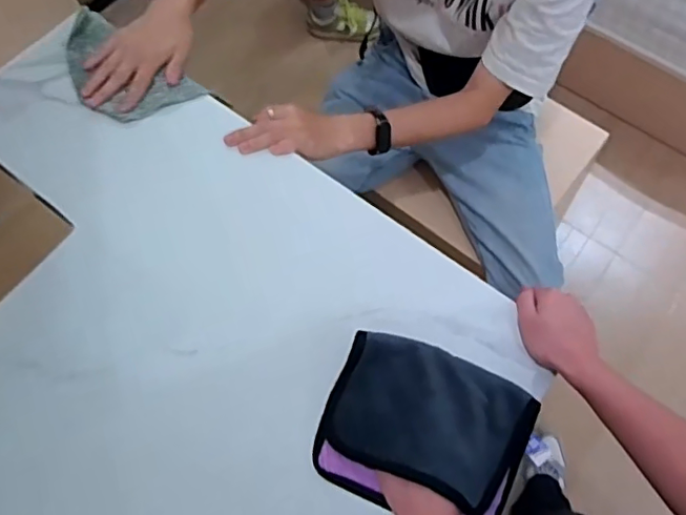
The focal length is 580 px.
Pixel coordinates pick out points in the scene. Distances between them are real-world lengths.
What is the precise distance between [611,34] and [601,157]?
344 millimetres

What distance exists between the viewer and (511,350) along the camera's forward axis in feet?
1.97

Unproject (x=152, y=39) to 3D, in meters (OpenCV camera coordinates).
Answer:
(-0.241, -0.282, 0.776)

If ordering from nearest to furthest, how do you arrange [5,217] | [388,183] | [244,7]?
1. [5,217]
2. [388,183]
3. [244,7]

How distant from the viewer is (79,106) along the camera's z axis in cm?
76.4

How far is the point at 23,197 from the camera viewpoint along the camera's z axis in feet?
2.04

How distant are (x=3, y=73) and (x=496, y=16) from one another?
65.1 cm

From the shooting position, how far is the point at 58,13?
0.81m

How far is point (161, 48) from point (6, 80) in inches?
7.74

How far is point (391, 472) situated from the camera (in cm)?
54.4

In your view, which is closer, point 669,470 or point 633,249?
point 669,470

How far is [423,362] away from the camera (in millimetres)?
584

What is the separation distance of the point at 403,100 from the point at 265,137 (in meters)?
0.40

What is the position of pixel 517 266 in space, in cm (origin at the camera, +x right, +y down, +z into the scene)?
(29.6, 1.5, 96.3)

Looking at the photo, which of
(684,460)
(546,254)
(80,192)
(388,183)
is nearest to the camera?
(684,460)

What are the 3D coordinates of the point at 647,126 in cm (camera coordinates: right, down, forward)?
(85.6, -36.7, 153.1)

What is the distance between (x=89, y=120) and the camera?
0.75 meters

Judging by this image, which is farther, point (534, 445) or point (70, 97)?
point (70, 97)

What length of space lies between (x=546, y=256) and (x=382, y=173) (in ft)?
1.11

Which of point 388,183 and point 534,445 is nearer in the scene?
point 534,445

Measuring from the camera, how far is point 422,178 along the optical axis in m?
1.11

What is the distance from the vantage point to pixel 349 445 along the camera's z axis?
1.864 feet
